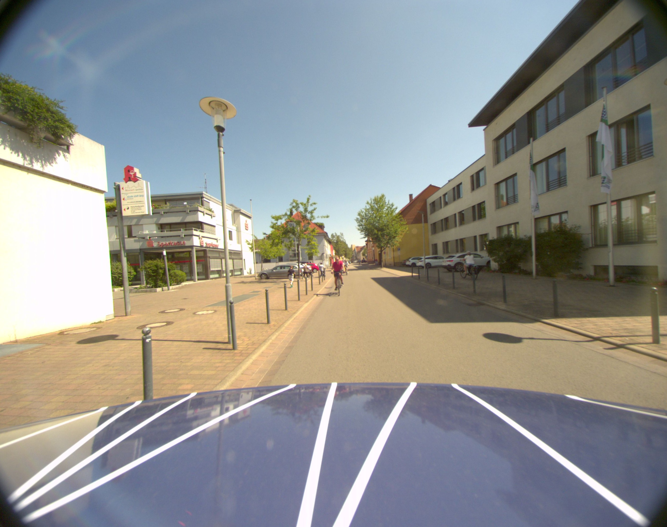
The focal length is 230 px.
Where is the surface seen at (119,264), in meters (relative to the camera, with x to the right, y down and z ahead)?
(-6.79, -0.04, 7.39)

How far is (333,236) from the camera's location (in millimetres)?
51376

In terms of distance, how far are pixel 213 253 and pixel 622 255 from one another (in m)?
30.1

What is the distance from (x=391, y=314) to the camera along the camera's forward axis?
7.42 metres

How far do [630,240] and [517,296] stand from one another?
569cm

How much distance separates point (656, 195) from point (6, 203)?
1920cm

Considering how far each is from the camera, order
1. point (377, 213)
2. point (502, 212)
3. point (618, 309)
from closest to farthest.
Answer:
1. point (618, 309)
2. point (502, 212)
3. point (377, 213)

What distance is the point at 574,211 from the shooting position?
461 inches

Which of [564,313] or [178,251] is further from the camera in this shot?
[178,251]

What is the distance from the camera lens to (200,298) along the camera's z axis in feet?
42.1

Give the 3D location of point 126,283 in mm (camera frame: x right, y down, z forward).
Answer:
(-6799, 578, 7629)

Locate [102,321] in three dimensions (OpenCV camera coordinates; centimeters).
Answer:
(-681, 162, 687)

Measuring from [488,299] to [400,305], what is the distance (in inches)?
130

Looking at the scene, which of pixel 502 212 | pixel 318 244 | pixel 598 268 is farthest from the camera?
pixel 318 244

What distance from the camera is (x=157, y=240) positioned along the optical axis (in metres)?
22.1

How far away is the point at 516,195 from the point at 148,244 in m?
30.5

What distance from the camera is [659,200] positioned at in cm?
853

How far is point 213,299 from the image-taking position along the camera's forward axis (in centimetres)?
1178

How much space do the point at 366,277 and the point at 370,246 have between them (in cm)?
5014

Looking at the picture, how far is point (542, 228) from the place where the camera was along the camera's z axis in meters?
14.2

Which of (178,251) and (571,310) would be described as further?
(178,251)

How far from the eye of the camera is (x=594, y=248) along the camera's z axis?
11053 mm

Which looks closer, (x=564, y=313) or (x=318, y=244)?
(x=564, y=313)
